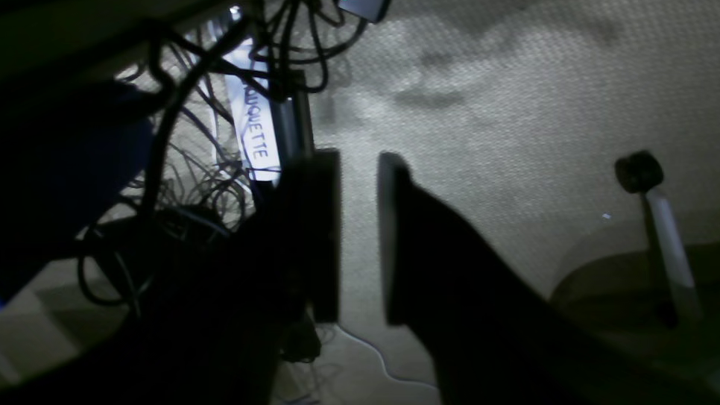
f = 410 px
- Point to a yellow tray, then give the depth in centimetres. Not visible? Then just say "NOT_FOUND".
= NOT_FOUND
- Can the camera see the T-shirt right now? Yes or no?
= no
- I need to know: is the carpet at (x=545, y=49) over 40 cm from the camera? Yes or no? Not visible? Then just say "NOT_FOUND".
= yes
